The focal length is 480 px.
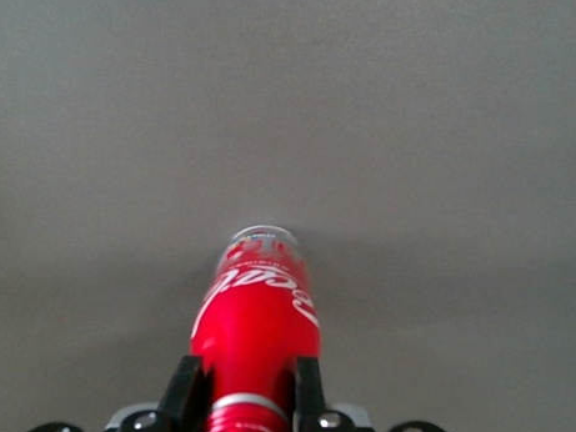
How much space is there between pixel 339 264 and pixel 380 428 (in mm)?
114

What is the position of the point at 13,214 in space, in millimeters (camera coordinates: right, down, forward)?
(-161, -1, 275)

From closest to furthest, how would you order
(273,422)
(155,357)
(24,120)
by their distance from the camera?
(273,422), (24,120), (155,357)

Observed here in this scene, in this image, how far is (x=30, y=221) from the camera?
0.277 m

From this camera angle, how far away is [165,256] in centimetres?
28.3

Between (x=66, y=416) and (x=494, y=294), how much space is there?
0.913 feet

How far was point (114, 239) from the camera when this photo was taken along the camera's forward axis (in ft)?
0.920

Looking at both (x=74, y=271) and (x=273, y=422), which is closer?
(x=273, y=422)

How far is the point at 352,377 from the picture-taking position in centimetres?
30.1

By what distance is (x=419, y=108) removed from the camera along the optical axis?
27.2 cm

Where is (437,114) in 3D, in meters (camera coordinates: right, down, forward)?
(0.084, -0.057, 0.273)

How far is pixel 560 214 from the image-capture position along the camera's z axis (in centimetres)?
28.7

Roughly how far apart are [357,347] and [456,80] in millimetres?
167

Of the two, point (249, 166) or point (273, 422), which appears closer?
point (273, 422)

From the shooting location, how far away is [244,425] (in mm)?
117

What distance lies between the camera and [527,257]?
0.291 metres

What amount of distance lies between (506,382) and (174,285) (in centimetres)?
21.7

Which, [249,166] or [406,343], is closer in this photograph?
[249,166]

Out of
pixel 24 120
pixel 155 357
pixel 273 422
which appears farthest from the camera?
pixel 155 357

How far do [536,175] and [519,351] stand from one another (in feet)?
0.361

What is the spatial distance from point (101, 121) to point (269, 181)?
0.100 m

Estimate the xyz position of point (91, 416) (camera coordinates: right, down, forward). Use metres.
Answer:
(-0.125, 0.128, 0.301)

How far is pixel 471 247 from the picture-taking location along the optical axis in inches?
11.37
